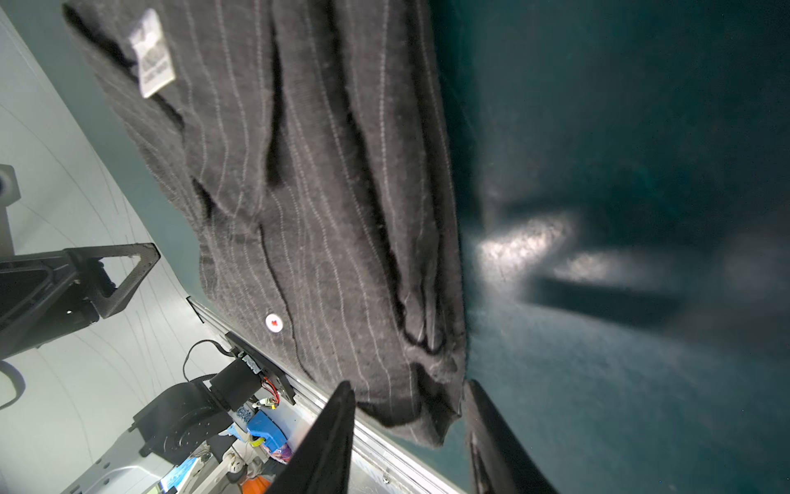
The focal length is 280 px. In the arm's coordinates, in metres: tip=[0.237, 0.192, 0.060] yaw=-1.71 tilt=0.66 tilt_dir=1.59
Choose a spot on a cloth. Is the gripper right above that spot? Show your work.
Cloth: at (292, 138)
Spot straight below the gripper: (442, 337)
Gap right in the picture ≈ -0.051 m
Gap up in the picture ≈ 0.072 m
Picture right, in the arm's axes = (cos(yaw), sin(yaw)) = (cos(-1.71), sin(-1.71)) = (-0.139, -0.990)
Picture up, in the arm's axes = (-sin(yaw), cos(yaw)) = (0.990, -0.139)
Move = gap right × picture right + gap up × picture up = -0.051 × (-0.139, -0.990) + 0.072 × (0.990, -0.139) = (0.078, 0.040) m
Goal = tip + move = (0.237, 0.192) + (0.078, 0.040) = (0.315, 0.232) m
Length of the move = √(0.078² + 0.040²) = 0.088 m
Lined up (within 0.02 m)? 0.088 ≥ 0.02, so no
